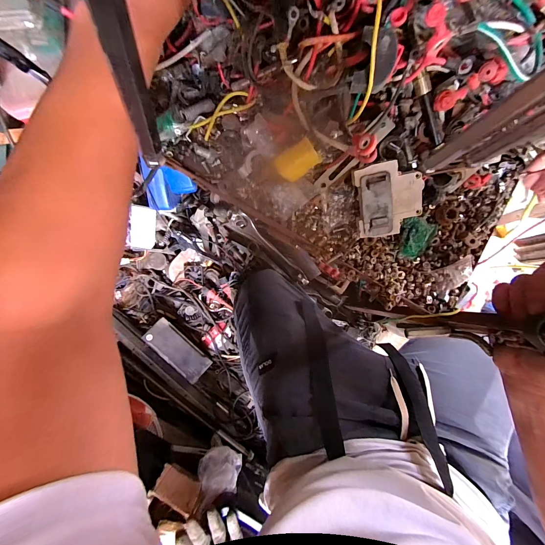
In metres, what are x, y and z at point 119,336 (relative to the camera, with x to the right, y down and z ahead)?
(-0.376, 0.156, 0.672)

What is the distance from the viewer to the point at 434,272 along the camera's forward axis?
0.327 metres

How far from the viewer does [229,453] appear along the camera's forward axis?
0.579 meters

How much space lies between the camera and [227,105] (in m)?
0.324

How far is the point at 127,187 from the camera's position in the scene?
21.7 centimetres

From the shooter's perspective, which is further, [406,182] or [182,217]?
[182,217]

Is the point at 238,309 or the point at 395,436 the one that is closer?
the point at 395,436

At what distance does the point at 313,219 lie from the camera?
1.096 feet

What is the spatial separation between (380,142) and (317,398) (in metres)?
0.364

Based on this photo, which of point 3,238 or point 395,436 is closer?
point 3,238

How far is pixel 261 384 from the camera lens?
0.468 meters

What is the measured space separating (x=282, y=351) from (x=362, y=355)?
0.487 feet

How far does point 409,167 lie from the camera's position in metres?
0.298

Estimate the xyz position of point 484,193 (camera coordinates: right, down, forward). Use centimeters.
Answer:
(26.2, -9.8, 33.9)

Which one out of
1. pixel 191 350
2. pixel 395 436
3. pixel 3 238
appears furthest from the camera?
pixel 191 350

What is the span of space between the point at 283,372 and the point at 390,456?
0.193 m

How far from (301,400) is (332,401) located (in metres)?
0.049

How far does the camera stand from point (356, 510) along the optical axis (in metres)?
0.272

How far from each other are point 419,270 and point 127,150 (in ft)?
1.067

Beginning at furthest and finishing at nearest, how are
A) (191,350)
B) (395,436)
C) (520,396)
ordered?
1. (191,350)
2. (395,436)
3. (520,396)

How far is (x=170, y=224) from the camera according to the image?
723 millimetres

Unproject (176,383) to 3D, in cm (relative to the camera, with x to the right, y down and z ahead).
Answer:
(-23.6, 27.4, 67.5)

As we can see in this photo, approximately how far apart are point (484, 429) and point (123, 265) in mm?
812
